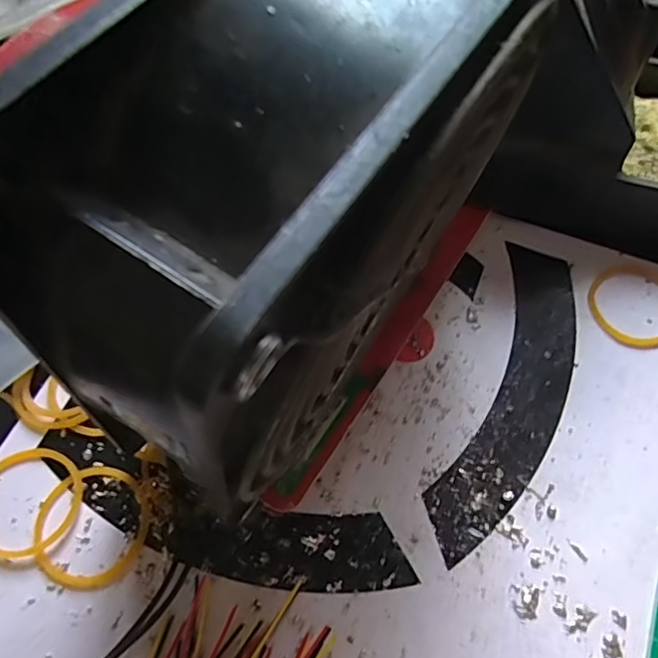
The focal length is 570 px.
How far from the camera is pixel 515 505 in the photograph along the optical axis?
16.6cm

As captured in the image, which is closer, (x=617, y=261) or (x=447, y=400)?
(x=447, y=400)

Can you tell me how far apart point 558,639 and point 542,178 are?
0.472 feet

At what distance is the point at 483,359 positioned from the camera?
18.6cm

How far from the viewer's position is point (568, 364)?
186 mm

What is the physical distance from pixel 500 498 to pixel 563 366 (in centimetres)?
5.0

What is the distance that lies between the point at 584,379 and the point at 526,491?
0.143ft

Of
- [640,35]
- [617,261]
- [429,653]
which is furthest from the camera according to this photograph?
[617,261]

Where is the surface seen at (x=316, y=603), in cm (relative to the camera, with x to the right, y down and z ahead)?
(-0.4, 7.3, 15.0)

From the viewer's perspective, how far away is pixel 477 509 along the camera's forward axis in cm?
16.4

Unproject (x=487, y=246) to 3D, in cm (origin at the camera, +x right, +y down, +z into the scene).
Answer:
(5.7, -3.0, 20.7)

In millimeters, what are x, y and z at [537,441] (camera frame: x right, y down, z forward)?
(64, 35, 175)

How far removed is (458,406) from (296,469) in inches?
2.17

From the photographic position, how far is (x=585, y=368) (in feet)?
0.61

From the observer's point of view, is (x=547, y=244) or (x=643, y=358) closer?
(x=643, y=358)

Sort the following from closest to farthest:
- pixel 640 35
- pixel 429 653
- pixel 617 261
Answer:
pixel 429 653 → pixel 640 35 → pixel 617 261

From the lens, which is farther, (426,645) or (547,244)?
(547,244)

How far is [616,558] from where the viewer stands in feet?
0.52

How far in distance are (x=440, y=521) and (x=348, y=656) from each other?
0.142 feet

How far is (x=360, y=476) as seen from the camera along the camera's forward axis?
16.6cm

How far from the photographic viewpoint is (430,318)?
0.638 ft

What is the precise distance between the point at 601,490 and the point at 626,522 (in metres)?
0.01

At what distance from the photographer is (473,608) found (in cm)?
15.1
